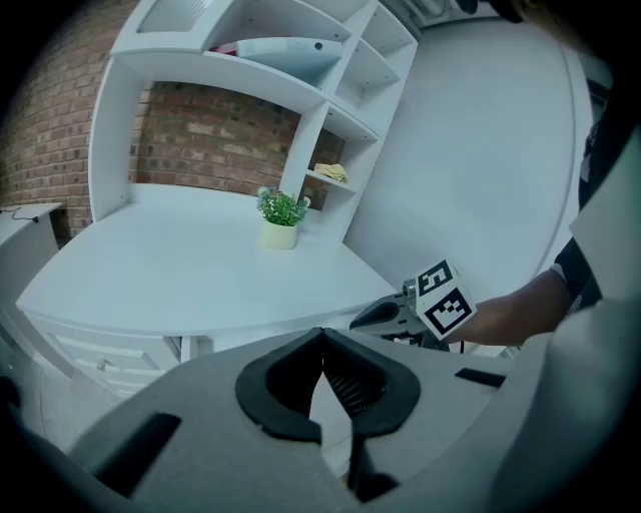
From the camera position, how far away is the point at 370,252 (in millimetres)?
990

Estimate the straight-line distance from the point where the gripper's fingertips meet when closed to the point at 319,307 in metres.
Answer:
0.227

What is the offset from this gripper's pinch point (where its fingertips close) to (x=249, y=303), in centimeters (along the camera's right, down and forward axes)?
(-14.3, 4.1, 15.7)

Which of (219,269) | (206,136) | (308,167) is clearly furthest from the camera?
(308,167)

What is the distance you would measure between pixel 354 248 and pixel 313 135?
32.23 inches

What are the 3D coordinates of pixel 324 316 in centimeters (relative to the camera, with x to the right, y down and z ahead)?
(0.8, 13.8, 32.0)

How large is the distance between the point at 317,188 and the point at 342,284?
0.655m

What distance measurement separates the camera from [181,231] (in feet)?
1.171

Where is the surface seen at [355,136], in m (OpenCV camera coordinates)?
(0.159, -0.537, 0.584)

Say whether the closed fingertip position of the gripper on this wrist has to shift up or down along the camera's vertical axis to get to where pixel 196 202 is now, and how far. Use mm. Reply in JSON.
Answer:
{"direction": "up", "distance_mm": 275}

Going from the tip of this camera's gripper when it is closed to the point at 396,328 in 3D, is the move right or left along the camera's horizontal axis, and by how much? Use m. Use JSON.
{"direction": "right", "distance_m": 0.107}

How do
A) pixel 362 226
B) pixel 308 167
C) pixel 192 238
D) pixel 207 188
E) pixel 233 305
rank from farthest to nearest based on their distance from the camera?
pixel 362 226, pixel 308 167, pixel 207 188, pixel 192 238, pixel 233 305

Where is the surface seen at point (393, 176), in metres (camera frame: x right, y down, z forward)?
(0.457, -0.484, 0.838)

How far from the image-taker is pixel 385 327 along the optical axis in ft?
0.708

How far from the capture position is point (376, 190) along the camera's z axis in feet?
3.123

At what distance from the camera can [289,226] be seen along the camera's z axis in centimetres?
46.0

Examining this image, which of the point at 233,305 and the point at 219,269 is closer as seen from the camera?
the point at 233,305

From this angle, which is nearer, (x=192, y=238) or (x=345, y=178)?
(x=192, y=238)

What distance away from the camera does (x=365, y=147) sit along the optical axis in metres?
0.593

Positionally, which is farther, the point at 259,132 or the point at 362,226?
the point at 362,226

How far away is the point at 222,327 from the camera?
0.672 ft

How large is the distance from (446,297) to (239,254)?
43.5 cm

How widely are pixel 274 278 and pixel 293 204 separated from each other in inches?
10.27

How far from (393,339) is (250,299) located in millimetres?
262

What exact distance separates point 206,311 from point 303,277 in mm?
242

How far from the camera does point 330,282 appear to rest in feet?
1.389

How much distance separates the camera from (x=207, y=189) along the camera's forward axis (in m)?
0.540
